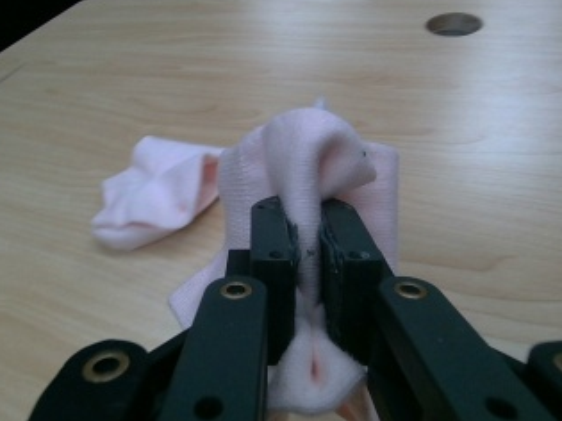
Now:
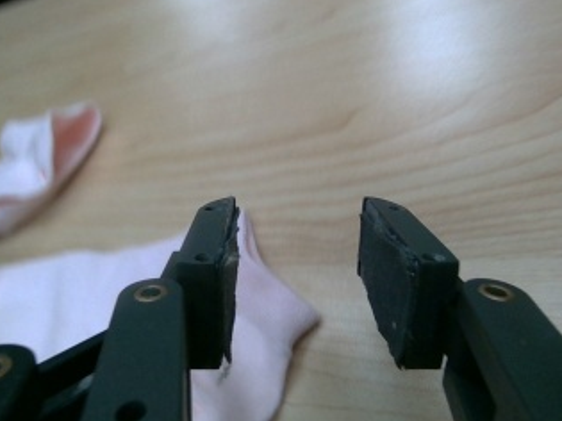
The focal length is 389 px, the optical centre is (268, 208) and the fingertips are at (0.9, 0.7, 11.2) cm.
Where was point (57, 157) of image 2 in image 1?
[199, 199]
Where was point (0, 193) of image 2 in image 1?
[142, 217]
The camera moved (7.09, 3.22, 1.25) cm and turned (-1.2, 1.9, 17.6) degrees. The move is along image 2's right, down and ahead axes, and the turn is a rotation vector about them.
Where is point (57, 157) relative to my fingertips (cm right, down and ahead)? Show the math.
In image 1: (199, 199)
Lens distortion: small
Corrected for the turn = (199, 199) rotated by (1.2, -1.9, -17.6) degrees = (185, 214)
Disparity in x = 185 - 57 = 128 px
Pixels from centre = 185 - 268 = -83 px
Depth = (focal length * move right - pixels from centre * move ahead) / disparity = (389 * 7.09 - (-83) * 1.25) / 128 = (2758.01 - (-103.75)) / 128 = 2861.76 / 128 = 22.4 cm
Right of the camera = (x - centre x) * depth / focal length = (57 - 268) * 22.4 / 389 = -12.2 cm
Down from the camera = (y - centre y) * depth / focal length = (157 - 208) * 22.4 / 389 = -2.9 cm
From the fingertips = (right, down, depth) - fingertips = (-12.2, -2.9, 22.4) - (0.9, 0.7, 11.2) = (-13.1, -3.6, 11.2) cm
Would the fingertips close on that exact spot? no
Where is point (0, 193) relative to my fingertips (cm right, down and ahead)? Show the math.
In image 1: (142, 217)
Lens distortion: small
Corrected for the turn = (142, 217) rotated by (1.2, -1.9, -17.6) degrees = (135, 249)
Disparity in x = 135 - 0 = 135 px
Pixels from centre = 135 - 268 = -133 px
Depth = (focal length * move right - pixels from centre * move ahead) / disparity = (389 * 7.09 - (-133) * 1.25) / 135 = (2758.01 - (-166.25)) / 135 = 2924.26 / 135 = 21.7 cm
Right of the camera: about -15.1 cm
Down from the camera: about -0.8 cm
From the fingertips = (right, down, depth) - fingertips = (-15.1, -0.8, 21.7) - (0.9, 0.7, 11.2) = (-16.0, -1.5, 10.5) cm
Would the fingertips close on that exact spot? no
